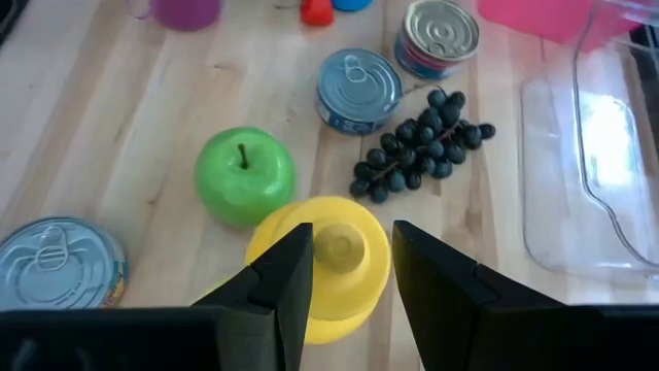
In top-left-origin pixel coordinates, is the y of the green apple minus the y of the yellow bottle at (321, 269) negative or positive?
negative
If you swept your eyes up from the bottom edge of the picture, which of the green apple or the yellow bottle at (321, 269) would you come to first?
the yellow bottle
